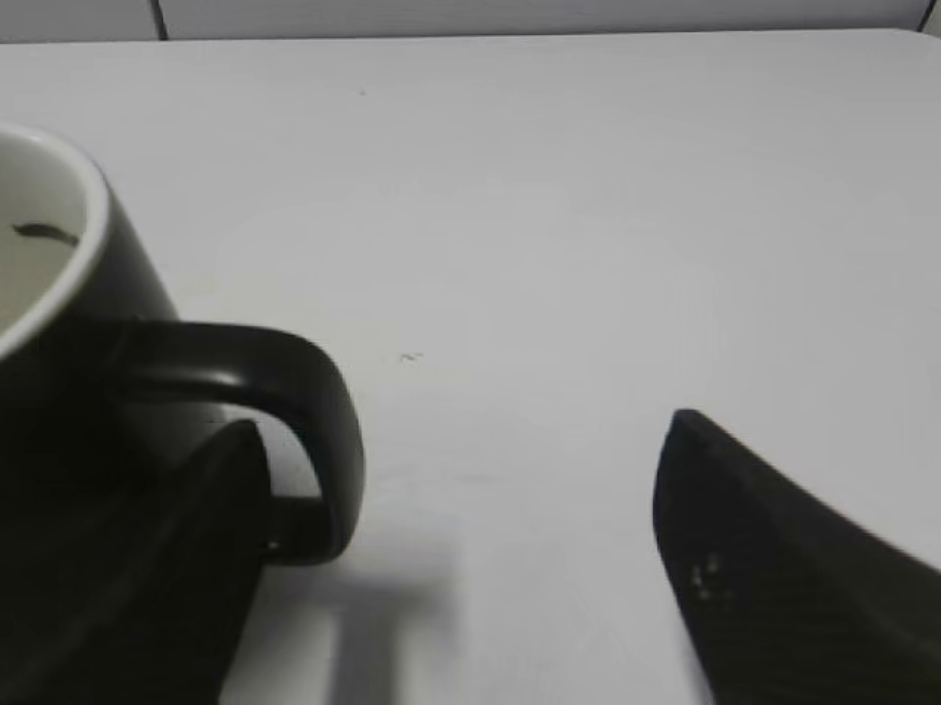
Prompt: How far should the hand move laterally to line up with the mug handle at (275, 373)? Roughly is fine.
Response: That's 0.03 meters left.

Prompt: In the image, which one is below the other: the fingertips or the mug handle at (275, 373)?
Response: The fingertips appear below the mug handle at (275, 373) in the image.

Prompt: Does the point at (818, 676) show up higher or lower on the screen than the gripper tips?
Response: The point at (818, 676) is lower in the image.

